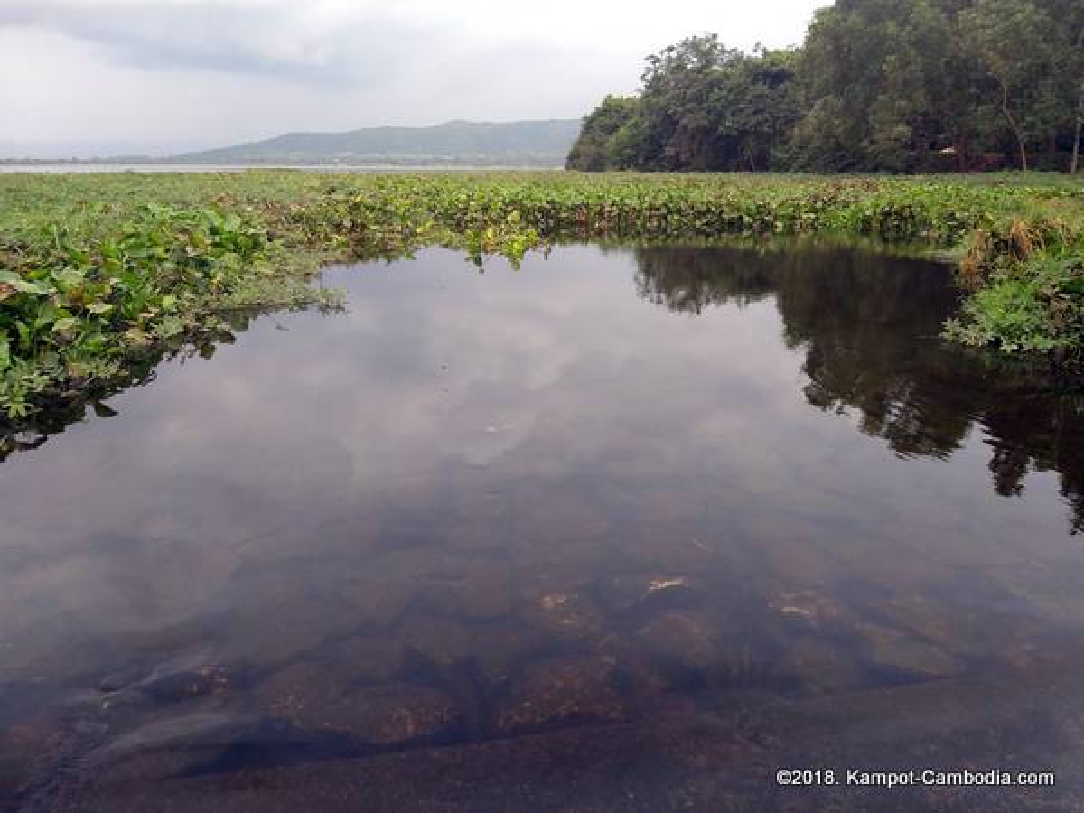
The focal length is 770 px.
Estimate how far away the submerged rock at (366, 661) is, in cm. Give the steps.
Endpoints: (338, 654), (403, 661)
Real size ≈ 29.2 cm
Apparent size = √((403 − 338)² + (661 − 654)²) = 65 px
Distance = focal length × real size ÷ apparent size = 770 × 29.2 ÷ 65 = 345.9 cm
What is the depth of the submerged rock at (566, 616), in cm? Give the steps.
Endpoints: (533, 613), (598, 614)
Real size ≈ 31.4 cm
Apparent size = √((598 − 533)² + (614 − 613)²) = 65 px
Distance = focal length × real size ÷ apparent size = 770 × 31.4 ÷ 65 = 372.0 cm
